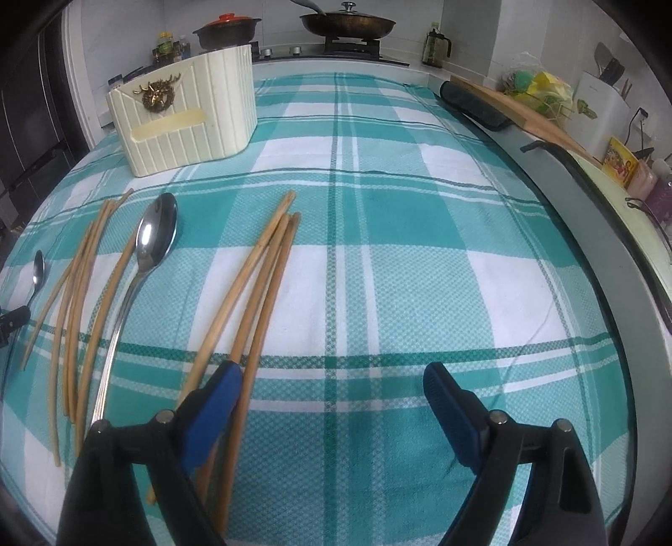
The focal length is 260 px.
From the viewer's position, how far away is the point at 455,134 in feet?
1.047

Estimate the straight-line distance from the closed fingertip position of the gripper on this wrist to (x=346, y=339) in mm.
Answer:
14

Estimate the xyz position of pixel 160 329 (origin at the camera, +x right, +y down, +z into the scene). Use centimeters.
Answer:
(-10.4, 2.4, 13.1)

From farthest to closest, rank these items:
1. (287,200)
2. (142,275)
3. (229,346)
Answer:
(287,200) → (142,275) → (229,346)

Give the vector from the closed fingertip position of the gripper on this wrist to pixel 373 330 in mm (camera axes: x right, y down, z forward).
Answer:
(22, -15, 8)

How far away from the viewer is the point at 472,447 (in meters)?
0.061

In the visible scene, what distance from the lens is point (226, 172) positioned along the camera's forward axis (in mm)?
225

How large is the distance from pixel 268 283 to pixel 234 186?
0.117 m

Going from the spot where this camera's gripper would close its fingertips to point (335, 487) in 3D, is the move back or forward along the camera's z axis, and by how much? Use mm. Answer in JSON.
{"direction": "back", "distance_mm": 37}

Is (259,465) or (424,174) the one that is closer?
(259,465)

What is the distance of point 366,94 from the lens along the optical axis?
1.348 ft

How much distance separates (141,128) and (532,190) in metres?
0.477

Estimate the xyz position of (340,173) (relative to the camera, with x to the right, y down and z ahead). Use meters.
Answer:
(0.008, -0.108, 0.221)

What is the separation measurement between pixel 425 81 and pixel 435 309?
686 millimetres

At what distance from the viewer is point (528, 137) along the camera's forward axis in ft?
0.715

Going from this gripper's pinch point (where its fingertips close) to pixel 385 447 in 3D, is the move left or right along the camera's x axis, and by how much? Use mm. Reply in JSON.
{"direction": "right", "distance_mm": 24}

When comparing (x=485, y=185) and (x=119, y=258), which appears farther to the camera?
(x=485, y=185)

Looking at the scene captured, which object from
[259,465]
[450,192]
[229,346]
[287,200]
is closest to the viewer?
[259,465]

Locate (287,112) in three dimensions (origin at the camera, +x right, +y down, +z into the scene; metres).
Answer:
(-0.068, -0.275, 0.326)

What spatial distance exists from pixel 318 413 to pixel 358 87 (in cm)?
61.9

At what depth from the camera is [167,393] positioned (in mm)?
111

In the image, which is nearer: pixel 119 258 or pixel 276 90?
pixel 119 258

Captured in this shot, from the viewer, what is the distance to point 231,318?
0.138 m

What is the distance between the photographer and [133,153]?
203mm

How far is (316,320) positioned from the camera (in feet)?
0.460

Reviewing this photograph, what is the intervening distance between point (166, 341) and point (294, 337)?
3.06 inches

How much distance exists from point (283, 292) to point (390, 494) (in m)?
0.123
